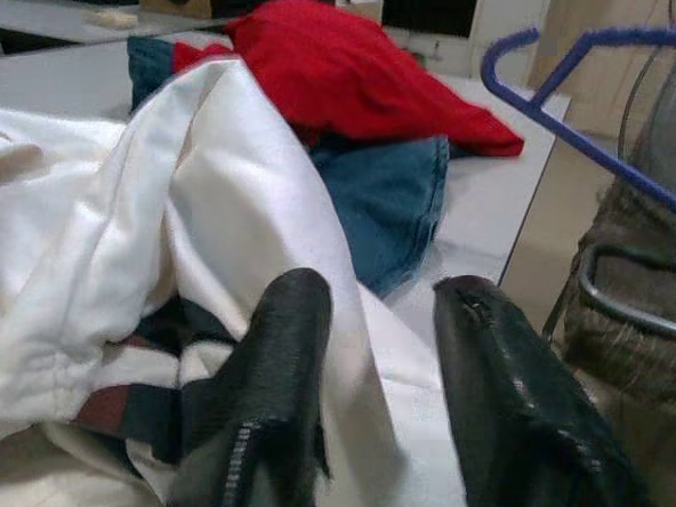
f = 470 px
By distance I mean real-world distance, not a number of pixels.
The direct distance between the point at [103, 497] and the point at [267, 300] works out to 3.7 inches.
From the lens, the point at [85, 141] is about 7.2 inches away.
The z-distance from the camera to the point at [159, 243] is 5.4 inches.
